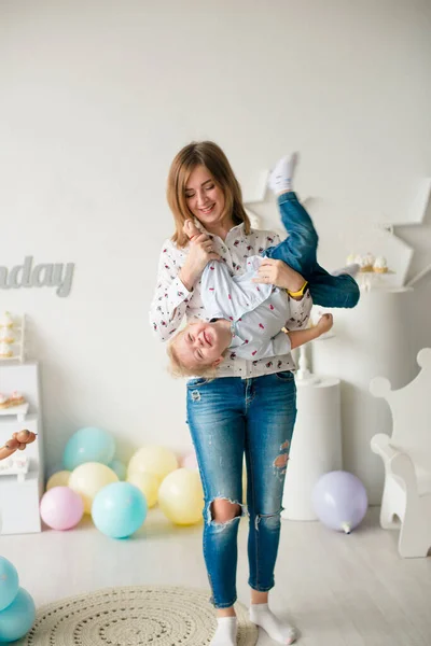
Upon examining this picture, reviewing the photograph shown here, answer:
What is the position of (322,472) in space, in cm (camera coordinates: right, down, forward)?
(45, 63, 365)

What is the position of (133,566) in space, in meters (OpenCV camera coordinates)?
(-0.30, 0.90, 3.18)

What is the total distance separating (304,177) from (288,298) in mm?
1798

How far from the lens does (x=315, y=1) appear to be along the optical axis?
3.94 meters

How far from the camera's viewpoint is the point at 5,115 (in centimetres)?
389

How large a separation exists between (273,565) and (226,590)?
17 centimetres

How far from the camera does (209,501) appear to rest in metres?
2.38

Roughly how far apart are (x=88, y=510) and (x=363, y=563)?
1233mm

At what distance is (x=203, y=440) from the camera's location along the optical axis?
234 cm

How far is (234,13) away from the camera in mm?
3916

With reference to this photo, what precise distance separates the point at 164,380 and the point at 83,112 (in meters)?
1.29

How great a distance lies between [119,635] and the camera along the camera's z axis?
8.61 ft

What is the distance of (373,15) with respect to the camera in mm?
3967

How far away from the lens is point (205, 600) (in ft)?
9.31

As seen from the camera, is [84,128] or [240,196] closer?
[240,196]

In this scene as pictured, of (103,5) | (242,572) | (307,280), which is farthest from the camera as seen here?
(103,5)

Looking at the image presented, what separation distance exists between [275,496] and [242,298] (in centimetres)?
59

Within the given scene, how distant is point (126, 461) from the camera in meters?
4.07

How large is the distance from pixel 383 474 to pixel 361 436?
0.19 meters

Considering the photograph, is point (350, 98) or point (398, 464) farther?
point (350, 98)

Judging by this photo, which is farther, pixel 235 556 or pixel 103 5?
pixel 103 5

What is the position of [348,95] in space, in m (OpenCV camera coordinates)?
(0.62, -1.06, 3.99)

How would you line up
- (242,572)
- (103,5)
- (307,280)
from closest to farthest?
(307,280), (242,572), (103,5)
